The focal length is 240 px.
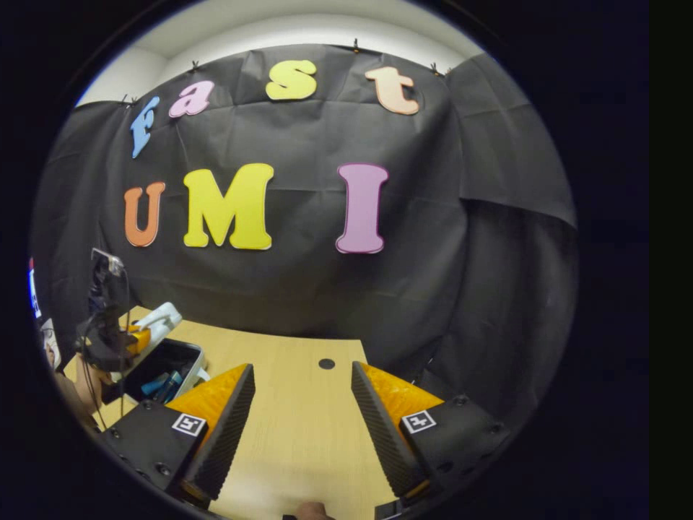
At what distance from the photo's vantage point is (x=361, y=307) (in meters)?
0.79

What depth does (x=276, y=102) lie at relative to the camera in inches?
24.98

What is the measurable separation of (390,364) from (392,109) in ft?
3.79

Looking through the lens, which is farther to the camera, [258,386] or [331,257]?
[331,257]

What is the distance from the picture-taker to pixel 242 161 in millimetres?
651

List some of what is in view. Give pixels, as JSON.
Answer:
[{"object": "small white hard-shell suitcase", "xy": [195, 361]}]

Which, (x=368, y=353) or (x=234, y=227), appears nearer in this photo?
(x=234, y=227)

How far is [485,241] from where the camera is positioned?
0.76m

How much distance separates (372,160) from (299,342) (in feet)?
2.47

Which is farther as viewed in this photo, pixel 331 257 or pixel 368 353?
pixel 368 353

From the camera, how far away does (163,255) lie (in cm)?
69.7

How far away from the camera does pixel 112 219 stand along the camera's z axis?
2.118ft

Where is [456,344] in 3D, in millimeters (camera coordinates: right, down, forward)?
(488, 394, 845)

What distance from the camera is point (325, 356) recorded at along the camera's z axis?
0.70 metres

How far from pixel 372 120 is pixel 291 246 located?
1.932ft

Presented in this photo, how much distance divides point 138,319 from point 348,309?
2.971 ft

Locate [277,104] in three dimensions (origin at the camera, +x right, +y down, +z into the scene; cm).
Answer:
(-21.7, -65.8, 63.6)

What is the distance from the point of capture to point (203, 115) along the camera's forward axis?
1.949ft
